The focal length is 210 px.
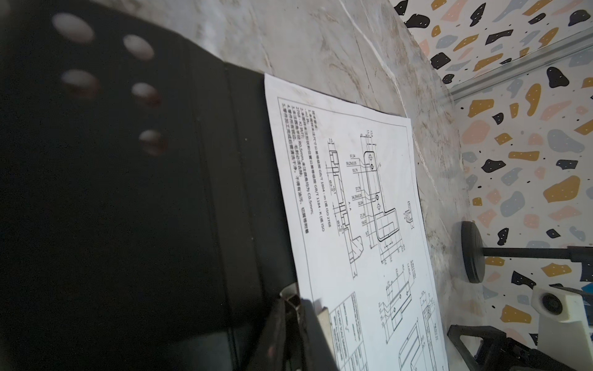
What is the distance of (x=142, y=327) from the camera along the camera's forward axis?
0.062 m

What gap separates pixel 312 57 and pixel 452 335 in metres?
0.348

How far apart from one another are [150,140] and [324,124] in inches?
4.01

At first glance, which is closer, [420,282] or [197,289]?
[197,289]

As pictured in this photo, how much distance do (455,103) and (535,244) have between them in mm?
379

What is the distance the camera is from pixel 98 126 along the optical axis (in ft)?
0.198

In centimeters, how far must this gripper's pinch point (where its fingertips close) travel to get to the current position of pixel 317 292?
2.5

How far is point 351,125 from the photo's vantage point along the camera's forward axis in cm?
16.5

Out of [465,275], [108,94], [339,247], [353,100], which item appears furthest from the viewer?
[465,275]

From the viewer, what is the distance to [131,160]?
65 mm

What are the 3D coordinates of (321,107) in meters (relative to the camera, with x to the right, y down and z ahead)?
(0.019, -0.056, 0.140)

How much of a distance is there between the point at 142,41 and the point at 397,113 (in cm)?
25.4

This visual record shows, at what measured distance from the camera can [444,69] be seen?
489 mm

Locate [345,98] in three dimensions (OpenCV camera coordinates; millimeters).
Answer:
(43, -73, 167)

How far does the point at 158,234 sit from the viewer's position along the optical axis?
67 mm

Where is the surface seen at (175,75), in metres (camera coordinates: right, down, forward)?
(-0.044, -0.042, 0.078)

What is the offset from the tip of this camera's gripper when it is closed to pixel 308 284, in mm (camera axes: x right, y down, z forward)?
(9, -6, 16)

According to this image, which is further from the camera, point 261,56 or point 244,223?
point 261,56

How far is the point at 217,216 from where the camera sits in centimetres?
8.1

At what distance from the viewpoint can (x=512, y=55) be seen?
1.541ft

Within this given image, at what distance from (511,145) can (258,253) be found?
2.335 feet

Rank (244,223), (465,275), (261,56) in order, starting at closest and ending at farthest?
(244,223), (261,56), (465,275)

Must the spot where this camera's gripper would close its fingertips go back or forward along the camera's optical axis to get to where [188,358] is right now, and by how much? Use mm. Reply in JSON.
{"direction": "back", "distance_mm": 25}

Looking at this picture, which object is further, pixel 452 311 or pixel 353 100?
pixel 452 311

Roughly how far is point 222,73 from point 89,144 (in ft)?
0.187

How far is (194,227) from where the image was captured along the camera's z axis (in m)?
0.075

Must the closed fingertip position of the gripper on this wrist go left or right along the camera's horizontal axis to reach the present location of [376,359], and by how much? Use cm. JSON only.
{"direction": "right", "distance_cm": 6.0}
